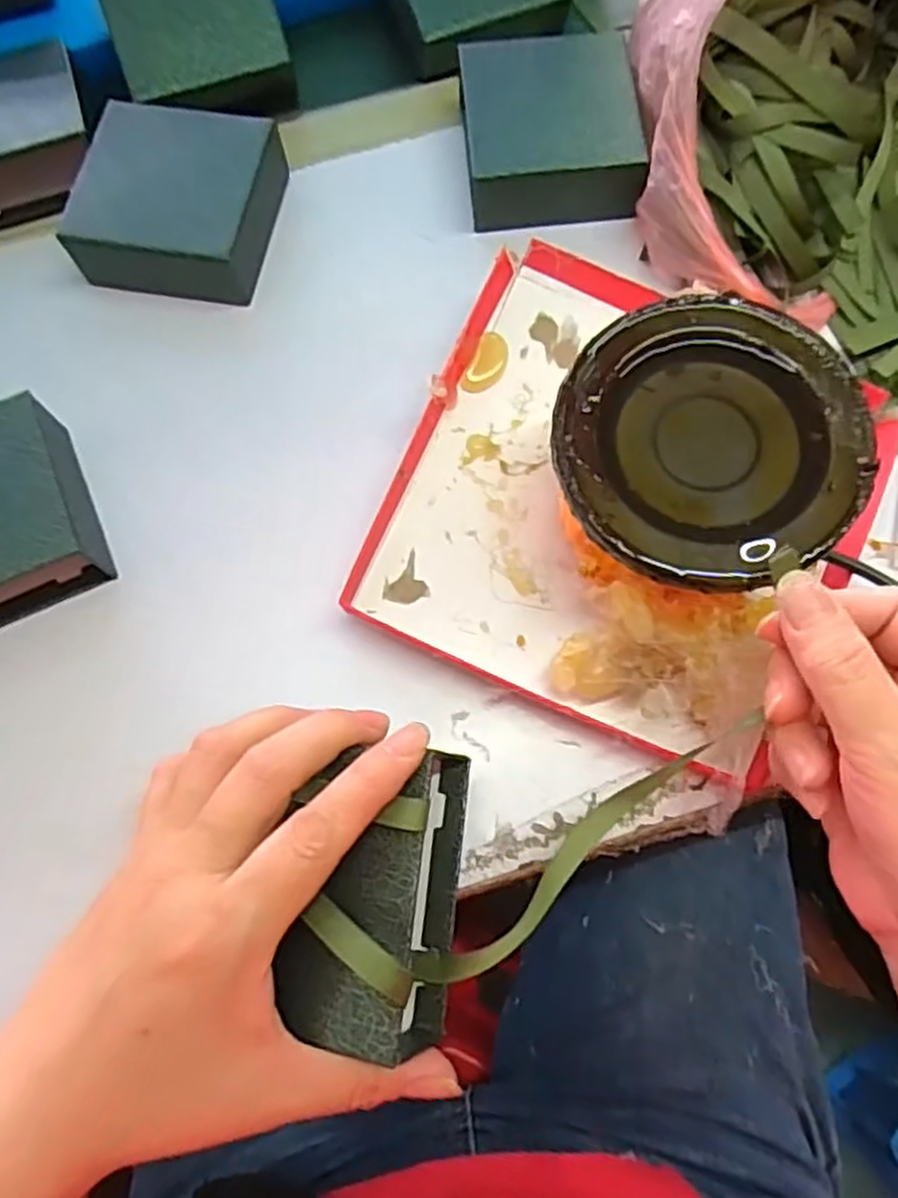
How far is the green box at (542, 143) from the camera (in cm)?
39.8
